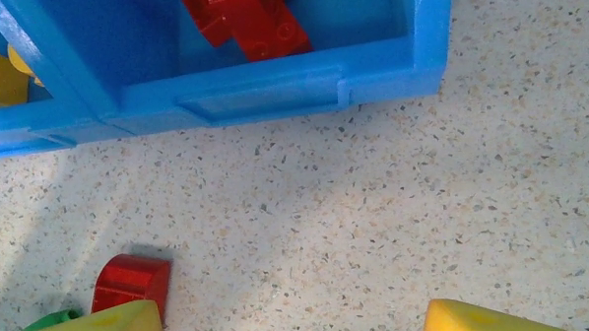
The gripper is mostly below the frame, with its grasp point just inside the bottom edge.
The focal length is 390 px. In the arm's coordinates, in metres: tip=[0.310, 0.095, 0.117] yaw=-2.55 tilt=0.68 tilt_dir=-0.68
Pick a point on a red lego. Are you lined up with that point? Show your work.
Red lego: at (130, 277)
Spot straight below the gripper: (341, 283)
Error right in the picture: about -0.108 m
Error up in the picture: about 0.003 m
Picture right, in the arm's axes = (cos(yaw), sin(yaw)) = (cos(-2.55), sin(-2.55)) = (-0.830, -0.558)
Picture up, in the arm's axes = (-sin(yaw), cos(yaw)) = (0.558, -0.830)
Move = error right * picture right + error up * picture up = -0.108 * (-0.830, -0.558) + 0.003 * (0.558, -0.830) = (0.091, 0.058) m
New position = tip + move = (0.310, 0.095) + (0.091, 0.058) = (0.401, 0.153) m
Distance to move = sqrt(0.091^2 + 0.058^2) = 0.108 m
Lined up (within 0.02 m)? 0.108 >= 0.02, so no
